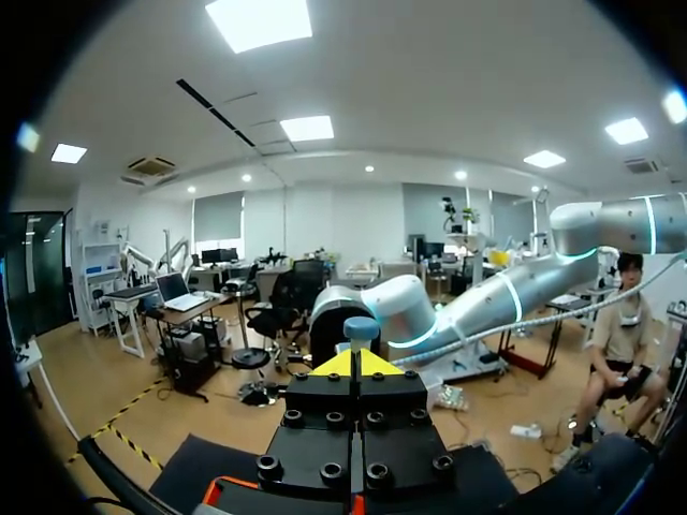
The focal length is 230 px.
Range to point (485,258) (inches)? 186.6
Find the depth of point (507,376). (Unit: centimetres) 158.0
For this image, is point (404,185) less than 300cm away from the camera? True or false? false
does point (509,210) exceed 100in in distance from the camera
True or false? true
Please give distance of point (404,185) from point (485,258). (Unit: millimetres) 2568
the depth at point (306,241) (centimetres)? 478.5
